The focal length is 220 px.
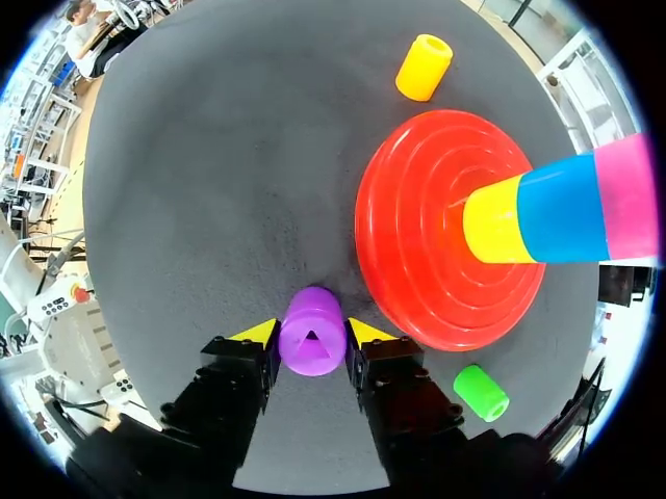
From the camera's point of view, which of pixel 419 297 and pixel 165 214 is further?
pixel 165 214

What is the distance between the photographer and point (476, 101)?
12.5 cm

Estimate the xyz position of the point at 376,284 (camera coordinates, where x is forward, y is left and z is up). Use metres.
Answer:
(0.111, -0.029, -0.021)

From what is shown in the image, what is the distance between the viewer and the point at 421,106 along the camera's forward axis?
129 millimetres

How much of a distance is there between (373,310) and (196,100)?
22.3cm

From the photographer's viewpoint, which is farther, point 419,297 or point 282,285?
point 282,285

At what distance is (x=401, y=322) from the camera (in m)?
0.107

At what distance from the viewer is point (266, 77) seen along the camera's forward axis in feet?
0.453

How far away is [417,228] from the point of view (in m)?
0.106

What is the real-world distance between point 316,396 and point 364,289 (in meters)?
0.088

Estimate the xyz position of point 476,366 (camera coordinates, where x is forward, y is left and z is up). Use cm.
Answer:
(12.1, -12.3, -9.8)

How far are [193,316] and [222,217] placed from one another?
7.8cm

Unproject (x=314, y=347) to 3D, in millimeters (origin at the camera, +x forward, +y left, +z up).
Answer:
(78, 2, -40)

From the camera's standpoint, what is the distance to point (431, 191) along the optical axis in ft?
0.348

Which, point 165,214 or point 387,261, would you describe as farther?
point 165,214

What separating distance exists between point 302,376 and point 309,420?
0.153 ft

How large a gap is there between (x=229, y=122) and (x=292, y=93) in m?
0.053

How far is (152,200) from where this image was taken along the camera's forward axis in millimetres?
144

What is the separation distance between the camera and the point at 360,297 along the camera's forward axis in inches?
5.12

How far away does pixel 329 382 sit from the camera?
130 millimetres

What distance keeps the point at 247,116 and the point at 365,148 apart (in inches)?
3.56
